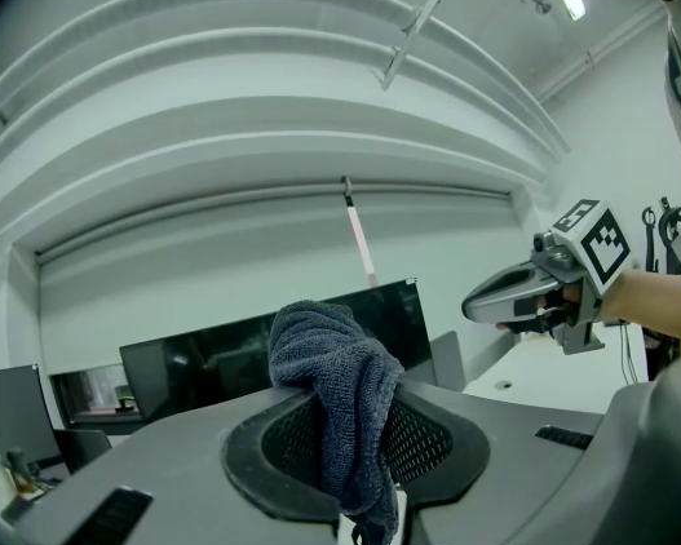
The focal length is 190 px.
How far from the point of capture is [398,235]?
99.3cm

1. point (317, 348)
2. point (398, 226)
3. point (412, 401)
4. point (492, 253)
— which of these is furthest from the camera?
point (492, 253)

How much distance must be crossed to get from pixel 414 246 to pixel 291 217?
64.1 centimetres

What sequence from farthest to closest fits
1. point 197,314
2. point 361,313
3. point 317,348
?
1. point 197,314
2. point 361,313
3. point 317,348

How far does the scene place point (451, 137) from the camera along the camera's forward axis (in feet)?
3.299

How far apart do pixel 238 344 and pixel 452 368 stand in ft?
2.148

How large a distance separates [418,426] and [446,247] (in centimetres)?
119.6

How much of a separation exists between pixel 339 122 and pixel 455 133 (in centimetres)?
76.1

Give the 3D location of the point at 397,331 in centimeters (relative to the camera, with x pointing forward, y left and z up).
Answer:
(39.6, -12.1, -12.5)

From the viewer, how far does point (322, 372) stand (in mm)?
86

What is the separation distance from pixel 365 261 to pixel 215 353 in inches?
28.37

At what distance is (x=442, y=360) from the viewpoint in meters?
0.563

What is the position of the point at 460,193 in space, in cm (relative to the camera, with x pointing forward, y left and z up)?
(123.9, -86.9, 59.0)

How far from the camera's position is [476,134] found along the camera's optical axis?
3.330 ft

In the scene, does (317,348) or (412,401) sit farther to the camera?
(317,348)

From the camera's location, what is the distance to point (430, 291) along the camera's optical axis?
96.3cm

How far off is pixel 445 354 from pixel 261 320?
1.900ft

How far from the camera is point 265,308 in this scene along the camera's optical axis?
0.729 meters

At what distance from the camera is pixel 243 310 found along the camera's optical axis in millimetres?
704

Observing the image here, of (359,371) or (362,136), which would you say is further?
(362,136)

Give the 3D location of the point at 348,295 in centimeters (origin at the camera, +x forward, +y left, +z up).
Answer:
(37.5, -1.5, -4.4)

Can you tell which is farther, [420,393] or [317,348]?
[317,348]

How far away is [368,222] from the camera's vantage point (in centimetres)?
96.2
